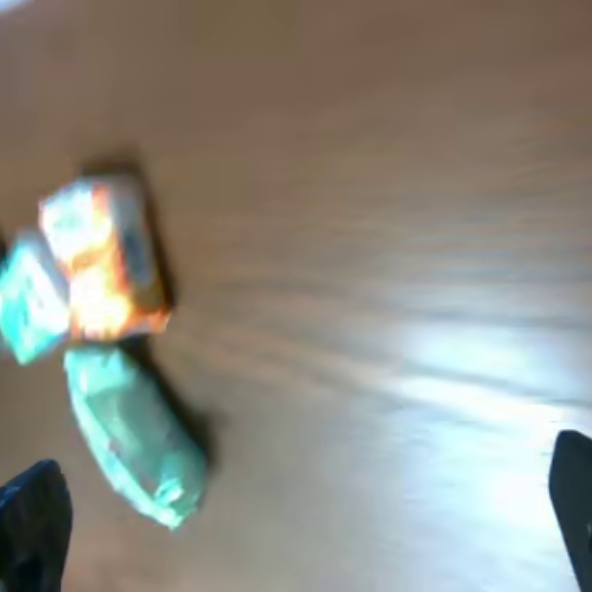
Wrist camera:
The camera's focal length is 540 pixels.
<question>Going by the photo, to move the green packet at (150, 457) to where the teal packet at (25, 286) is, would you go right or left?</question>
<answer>Left</answer>
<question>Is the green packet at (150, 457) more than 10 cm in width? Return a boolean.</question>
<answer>False</answer>
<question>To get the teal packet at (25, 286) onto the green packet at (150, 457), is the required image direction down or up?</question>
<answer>Down</answer>
